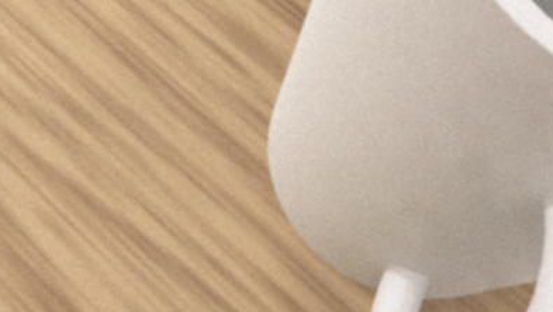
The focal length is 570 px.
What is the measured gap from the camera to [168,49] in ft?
0.602

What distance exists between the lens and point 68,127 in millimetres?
170

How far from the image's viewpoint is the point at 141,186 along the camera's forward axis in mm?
168

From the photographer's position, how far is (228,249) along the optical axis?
16.5cm

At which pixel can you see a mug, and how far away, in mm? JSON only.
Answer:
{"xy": [522, 114], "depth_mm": 71}

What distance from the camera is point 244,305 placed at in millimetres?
161

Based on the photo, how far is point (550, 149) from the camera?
73mm

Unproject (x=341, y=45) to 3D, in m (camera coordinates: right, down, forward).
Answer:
(0.010, -0.018, 0.099)

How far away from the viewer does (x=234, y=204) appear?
0.170m

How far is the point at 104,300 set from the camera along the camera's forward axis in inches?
6.11
